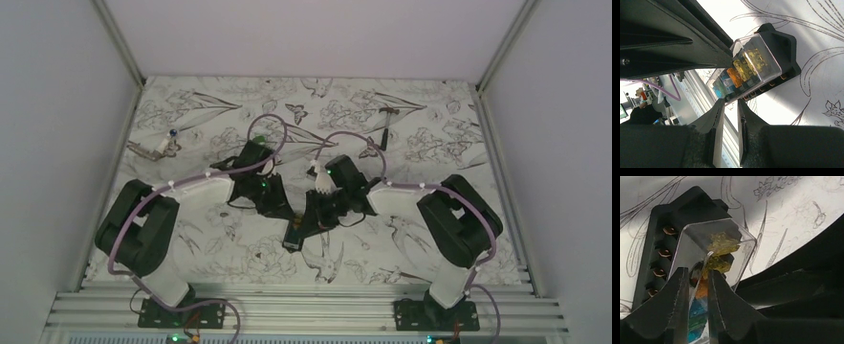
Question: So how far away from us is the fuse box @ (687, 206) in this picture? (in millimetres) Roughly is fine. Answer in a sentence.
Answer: From the viewpoint of this photo, the fuse box @ (687, 206) is 155 millimeters away.

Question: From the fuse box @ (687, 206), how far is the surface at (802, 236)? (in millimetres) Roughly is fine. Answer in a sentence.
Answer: The direct distance between the fuse box @ (687, 206) and the surface at (802, 236) works out to 189 millimeters.

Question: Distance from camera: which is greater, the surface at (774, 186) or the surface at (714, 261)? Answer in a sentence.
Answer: Comparing the surface at (714, 261) and the surface at (774, 186), the more distant object is the surface at (774, 186).

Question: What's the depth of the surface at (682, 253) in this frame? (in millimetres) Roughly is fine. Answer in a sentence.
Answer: Seen from the camera, the surface at (682, 253) lies at a depth of 151 millimeters.

